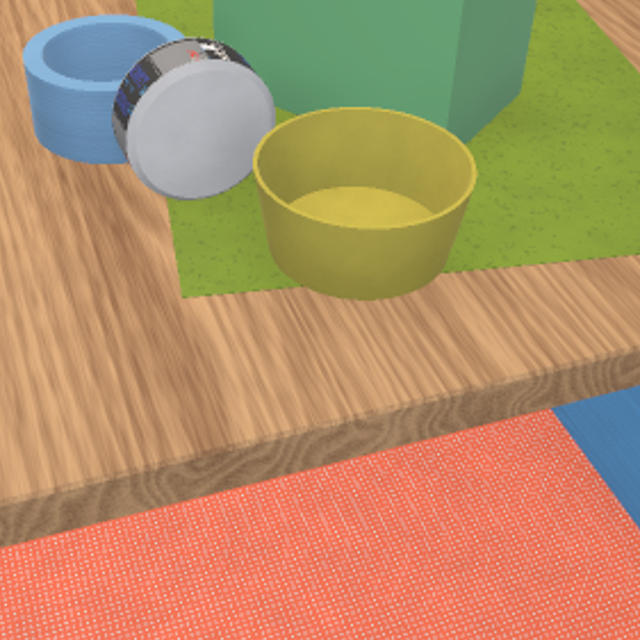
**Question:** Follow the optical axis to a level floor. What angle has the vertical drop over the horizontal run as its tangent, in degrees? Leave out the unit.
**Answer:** 41

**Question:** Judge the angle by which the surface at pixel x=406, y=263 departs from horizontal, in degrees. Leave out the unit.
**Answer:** 80

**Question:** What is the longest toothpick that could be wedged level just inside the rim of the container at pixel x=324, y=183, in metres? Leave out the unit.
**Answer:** 0.109

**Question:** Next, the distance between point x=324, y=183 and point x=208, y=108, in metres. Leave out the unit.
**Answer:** 0.082

